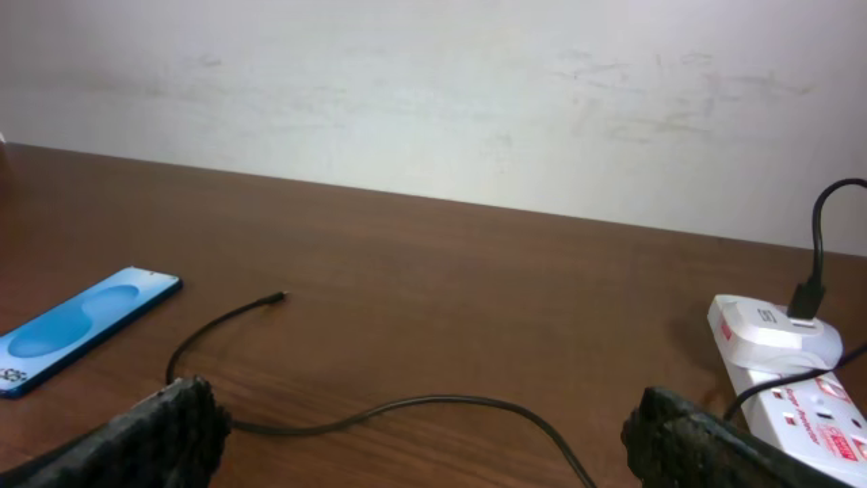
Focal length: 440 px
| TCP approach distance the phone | 20.9 centimetres |
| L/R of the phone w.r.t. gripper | left |
